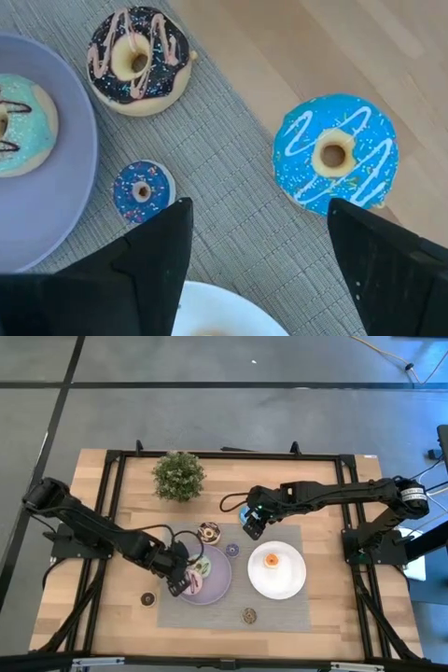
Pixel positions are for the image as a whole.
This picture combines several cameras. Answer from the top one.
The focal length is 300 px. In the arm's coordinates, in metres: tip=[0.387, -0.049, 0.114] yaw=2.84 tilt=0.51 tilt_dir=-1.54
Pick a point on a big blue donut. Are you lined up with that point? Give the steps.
Big blue donut: pixel (335, 153)
Spot straight below the gripper: (276, 212)
Offset right in the image ≈ 0.042 m
Offset up in the image ≈ 0.040 m
Image right, in the arm's axes = (cos(yaw), sin(yaw)) = (cos(2.84), sin(2.84)) = (-0.955, 0.297)
Image up, in the arm's axes = (-sin(yaw), cos(yaw)) = (-0.297, -0.955)
Move = offset right · image right + offset up · image up = 0.042 · (-0.955, 0.297) + 0.040 · (-0.297, -0.955) = (-0.052, -0.026) m
Goal = tip + move = (0.387, -0.049) + (-0.052, -0.026) = (0.335, -0.075) m
Length of the move = √((-0.052)² + (-0.026)²) = 0.058 m
Lined up (within 0.02 m)? 0.058 ≥ 0.02, so no
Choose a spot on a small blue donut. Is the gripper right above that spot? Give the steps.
Small blue donut: pixel (143, 190)
Spot straight below the gripper: (276, 212)
Offset right in the image ≈ -0.101 m
Offset up in the image ≈ 0.016 m
Image right, in the arm's axes = (cos(yaw), sin(yaw)) = (cos(2.84), sin(2.84)) = (-0.955, 0.297)
Image up, in the arm's axes = (-sin(yaw), cos(yaw)) = (-0.297, -0.955)
Move = offset right · image right + offset up · image up = -0.101 · (-0.955, 0.297) + 0.016 · (-0.297, -0.955) = (0.092, -0.045) m
Goal = tip + move = (0.387, -0.049) + (0.092, -0.045) = (0.479, -0.094) m
Length of the move = √(0.092² + (-0.045)²) = 0.102 m
Lined up (within 0.02 m)? 0.102 ≥ 0.02, so no
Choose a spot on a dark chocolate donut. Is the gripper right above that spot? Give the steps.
Dark chocolate donut: pixel (138, 61)
Spot straight below the gripper: (276, 212)
Offset right in the image ≈ -0.109 m
Offset up in the image ≈ 0.122 m
Image right, in the arm's axes = (cos(yaw), sin(yaw)) = (cos(2.84), sin(2.84)) = (-0.955, 0.297)
Image up, in the arm's axes = (-sin(yaw), cos(yaw)) = (-0.297, -0.955)
Move = offset right · image right + offset up · image up = -0.109 · (-0.955, 0.297) + 0.122 · (-0.297, -0.955) = (0.068, -0.149) m
Goal = tip + move = (0.387, -0.049) + (0.068, -0.149) = (0.455, -0.198) m
Length of the move = √(0.068² + (-0.149)²) = 0.164 m
Lined up (within 0.02 m)? 0.164 ≥ 0.02, so no
